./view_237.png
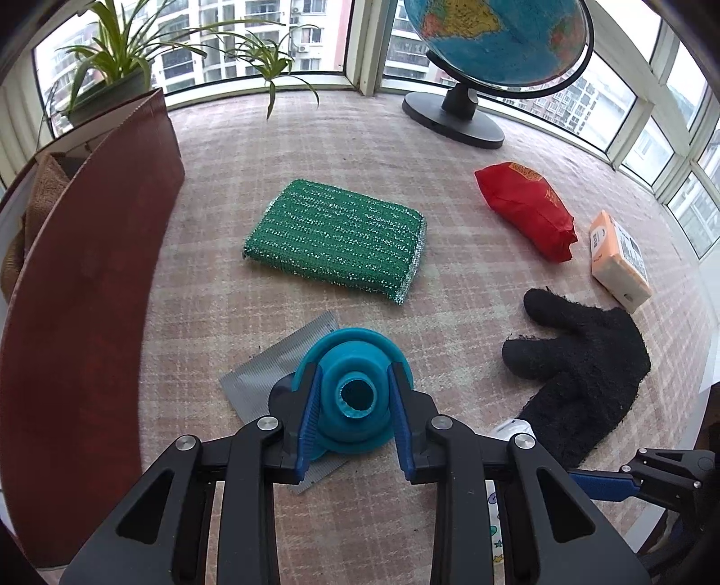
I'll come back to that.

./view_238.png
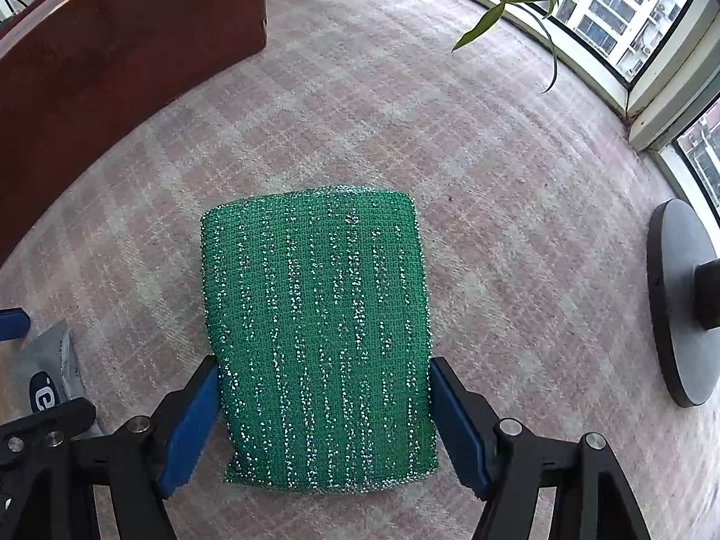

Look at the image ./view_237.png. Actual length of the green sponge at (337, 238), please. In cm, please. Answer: The actual length of the green sponge at (337, 238) is close to 11.3 cm.
